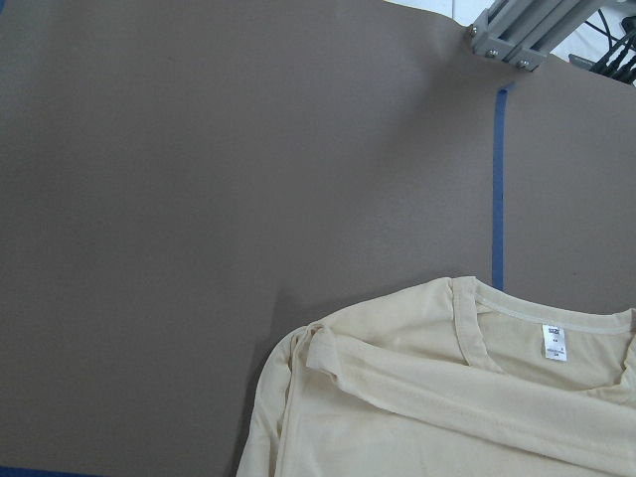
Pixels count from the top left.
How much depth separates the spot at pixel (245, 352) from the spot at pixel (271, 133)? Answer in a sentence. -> That's about 4.7 cm.
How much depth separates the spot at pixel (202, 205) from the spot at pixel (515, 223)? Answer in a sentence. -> That's about 6.5 cm.
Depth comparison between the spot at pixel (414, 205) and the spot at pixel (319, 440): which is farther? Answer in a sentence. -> It's the spot at pixel (414, 205).
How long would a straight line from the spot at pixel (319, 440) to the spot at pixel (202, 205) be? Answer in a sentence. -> I'd say 17.3 cm.
